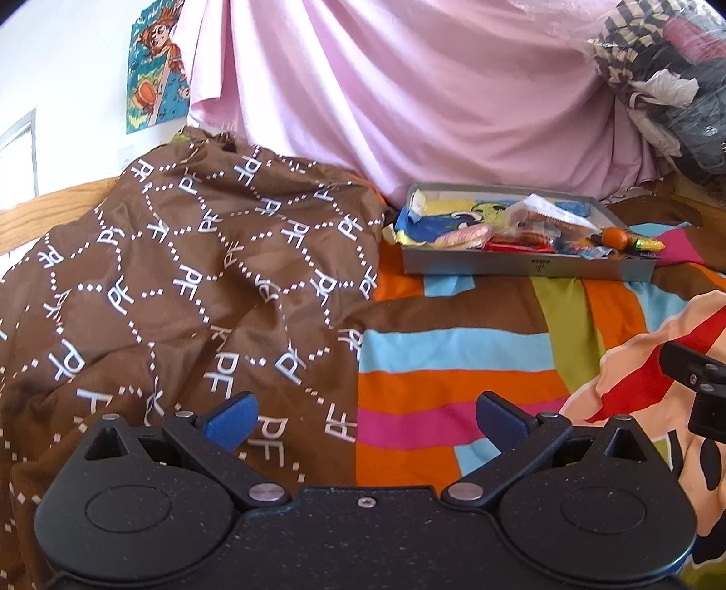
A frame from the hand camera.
Which one is closer up, the surface at <142, 258> or the shallow grey tray located at <522, 267>?
Answer: Pretty sure it's the surface at <142, 258>.
I'd like the distance from the camera to the brown patterned blanket located at <182, 272>. Use inches.
Answer: Its depth is about 11 in.
depth of the small orange ball located at <616, 237>
Use inches.
Answer: It's 13 in away.
Give me the range from the camera to the surface at <251, 42>. Use inches.
Answer: The surface at <251, 42> sits about 18 in away.
closer one? the surface at <329, 538> / the surface at <612, 151>
Answer: I'd say the surface at <329, 538>.
distance camera the surface at <232, 40>
Use inches.
Answer: About 18 in.
